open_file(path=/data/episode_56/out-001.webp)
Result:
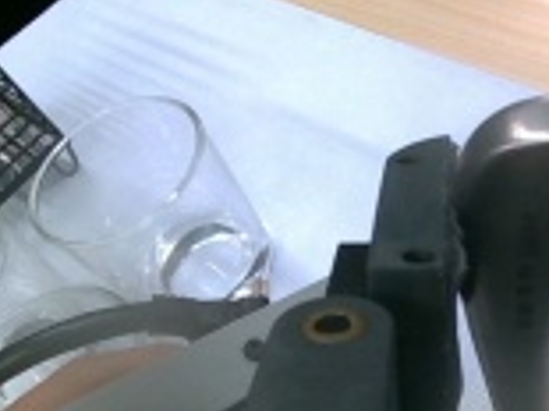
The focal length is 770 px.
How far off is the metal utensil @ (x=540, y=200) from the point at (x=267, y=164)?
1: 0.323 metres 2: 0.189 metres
1
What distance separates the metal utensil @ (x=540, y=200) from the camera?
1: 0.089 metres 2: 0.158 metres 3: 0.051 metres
1
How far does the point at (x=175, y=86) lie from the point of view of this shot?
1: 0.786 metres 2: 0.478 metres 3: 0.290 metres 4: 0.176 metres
2
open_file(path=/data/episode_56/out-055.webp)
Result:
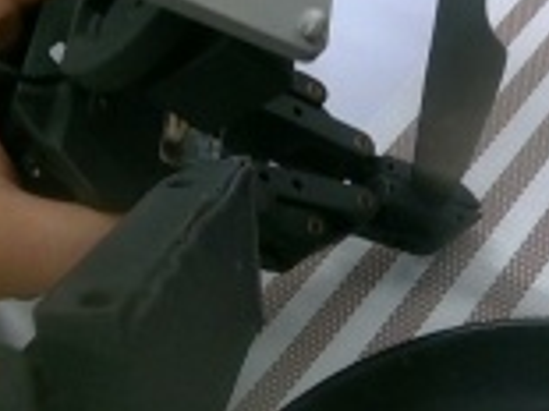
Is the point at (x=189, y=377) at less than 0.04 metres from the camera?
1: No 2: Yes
1
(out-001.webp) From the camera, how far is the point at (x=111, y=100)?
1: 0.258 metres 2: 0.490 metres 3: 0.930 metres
2
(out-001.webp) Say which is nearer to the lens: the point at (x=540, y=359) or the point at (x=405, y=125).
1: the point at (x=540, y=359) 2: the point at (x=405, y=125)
1
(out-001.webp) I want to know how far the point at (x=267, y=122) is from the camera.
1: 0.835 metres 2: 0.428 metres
2
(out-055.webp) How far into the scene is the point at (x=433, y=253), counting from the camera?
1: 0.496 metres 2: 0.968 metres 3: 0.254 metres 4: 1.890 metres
3
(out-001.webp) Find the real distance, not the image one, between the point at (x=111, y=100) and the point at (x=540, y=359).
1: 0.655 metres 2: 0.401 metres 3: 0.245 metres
2
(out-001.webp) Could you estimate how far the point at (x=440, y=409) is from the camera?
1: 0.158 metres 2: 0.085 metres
2
